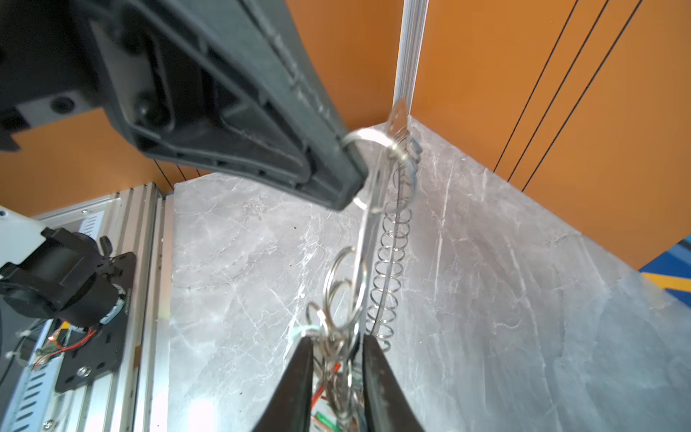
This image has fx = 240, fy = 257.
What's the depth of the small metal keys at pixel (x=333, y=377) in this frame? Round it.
0.08 m

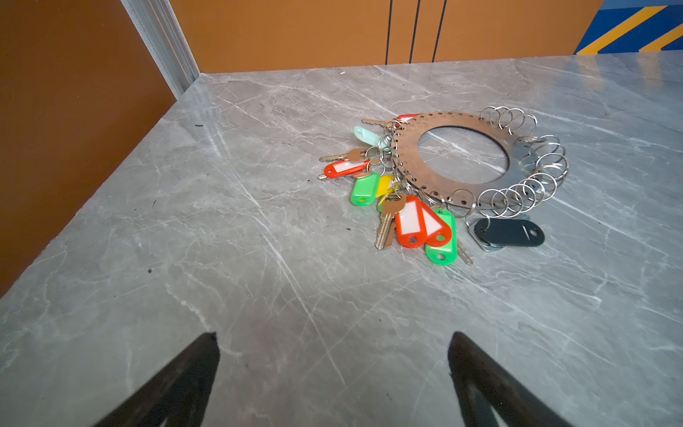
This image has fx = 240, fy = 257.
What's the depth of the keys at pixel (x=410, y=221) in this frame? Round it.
0.19 m

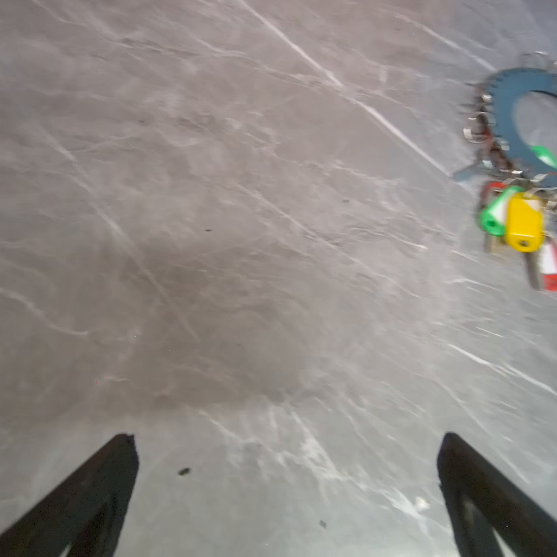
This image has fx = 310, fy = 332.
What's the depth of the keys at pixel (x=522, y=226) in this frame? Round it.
0.23 m

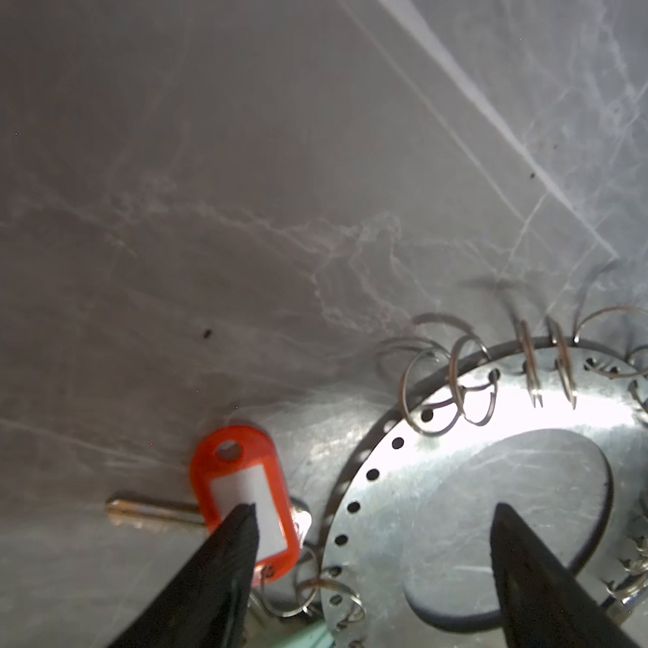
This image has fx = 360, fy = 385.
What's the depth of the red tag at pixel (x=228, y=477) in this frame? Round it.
0.10 m

